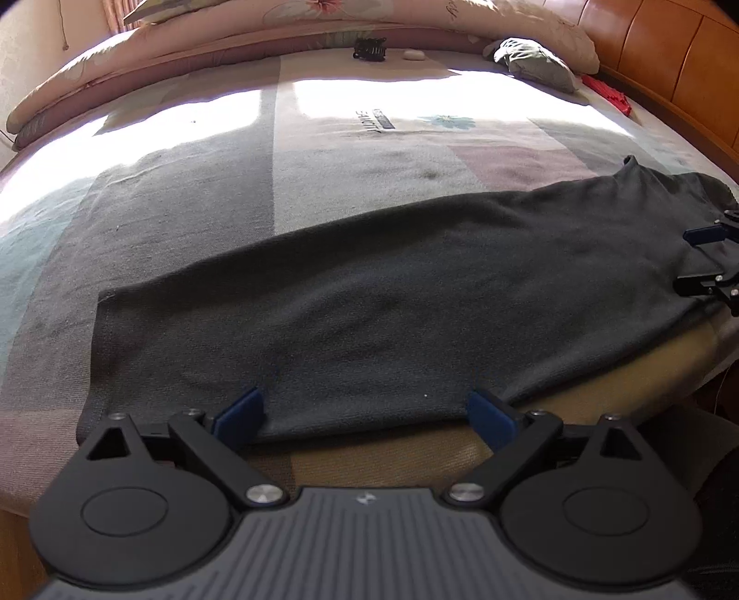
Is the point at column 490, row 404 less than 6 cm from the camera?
no

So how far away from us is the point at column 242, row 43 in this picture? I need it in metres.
0.618 m

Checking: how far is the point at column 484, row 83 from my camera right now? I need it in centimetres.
50.2 cm

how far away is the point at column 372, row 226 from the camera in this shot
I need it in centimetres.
20.9 cm

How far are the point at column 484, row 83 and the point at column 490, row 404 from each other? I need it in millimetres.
617 mm

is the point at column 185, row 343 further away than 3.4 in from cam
yes

